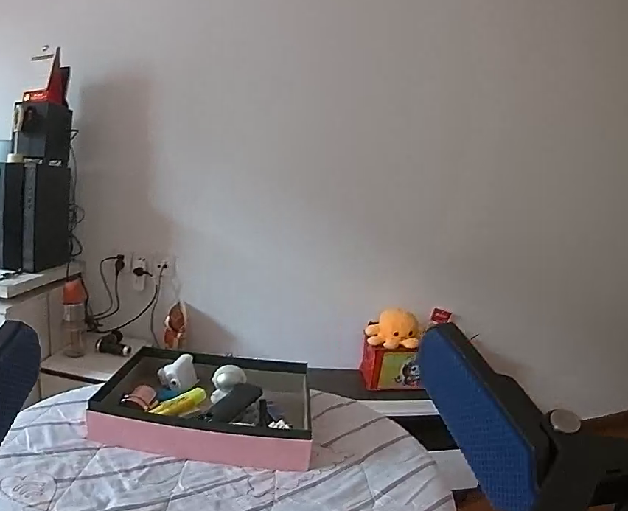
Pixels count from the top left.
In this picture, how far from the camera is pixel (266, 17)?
1.54m

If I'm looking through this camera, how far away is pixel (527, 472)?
0.07m

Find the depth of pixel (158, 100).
1.53m

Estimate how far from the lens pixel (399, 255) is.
1.66m

